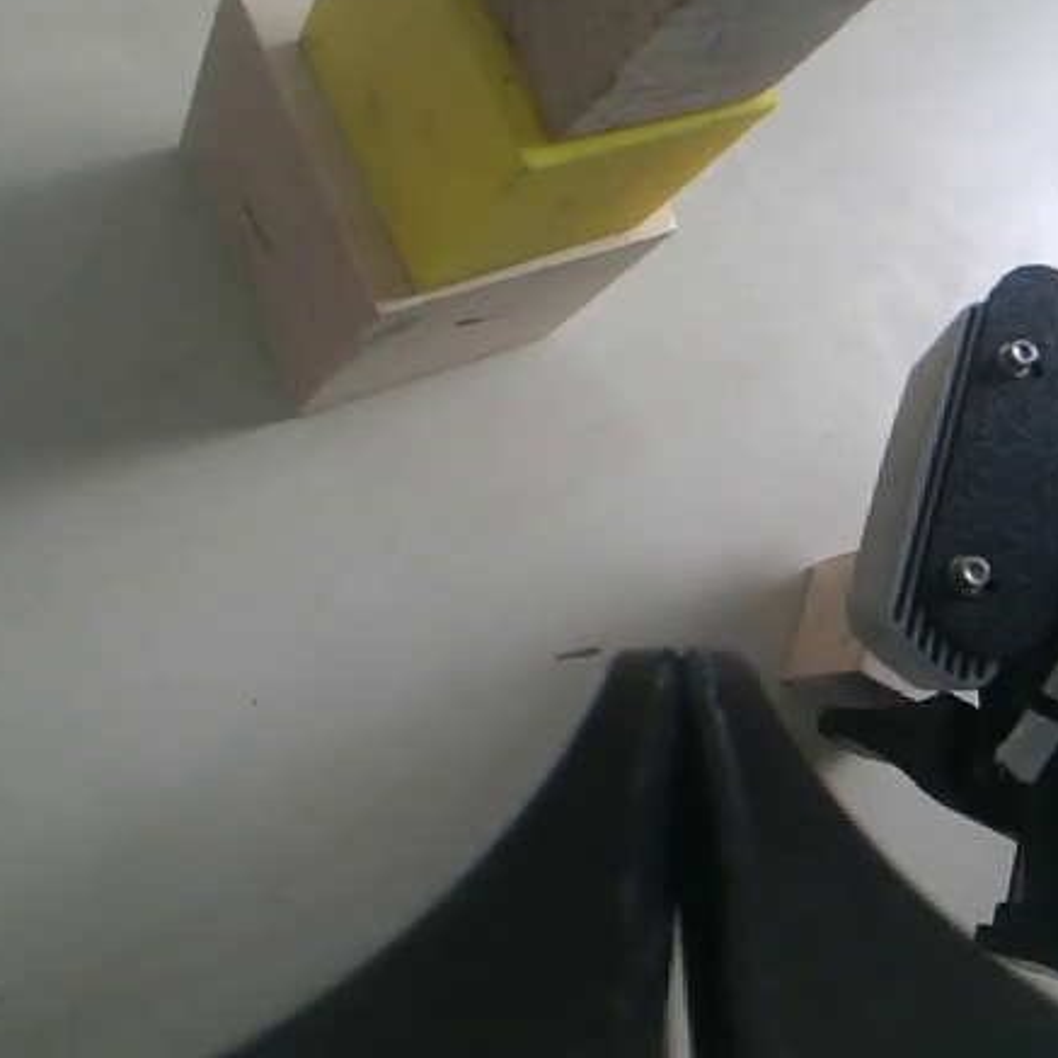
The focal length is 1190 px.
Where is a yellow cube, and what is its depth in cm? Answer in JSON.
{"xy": [475, 192], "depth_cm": 21.7}
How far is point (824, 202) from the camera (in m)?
0.42
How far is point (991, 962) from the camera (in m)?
0.07
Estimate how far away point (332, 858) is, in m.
0.29
